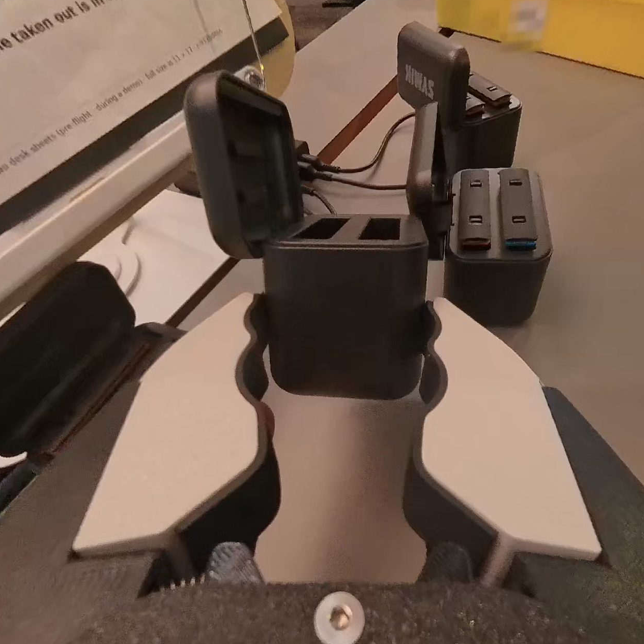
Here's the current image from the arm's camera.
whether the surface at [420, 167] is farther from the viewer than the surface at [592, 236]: No
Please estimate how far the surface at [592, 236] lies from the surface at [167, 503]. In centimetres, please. The Euclidean distance from the surface at [592, 236] to the surface at [167, 503] measures 27.8 centimetres.
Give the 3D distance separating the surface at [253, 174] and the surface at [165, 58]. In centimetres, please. The 3D distance between the surface at [253, 174] and the surface at [165, 58] comes to 12.4 centimetres.
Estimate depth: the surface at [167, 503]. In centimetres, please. The surface at [167, 503] lies at roughly 6.6 centimetres from the camera.
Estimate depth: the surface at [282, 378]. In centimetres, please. As far as I can tell, the surface at [282, 378] is 12.9 centimetres from the camera.
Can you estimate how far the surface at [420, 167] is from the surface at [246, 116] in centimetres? The surface at [420, 167] lies at a distance from the surface at [246, 116] of about 8.3 centimetres.
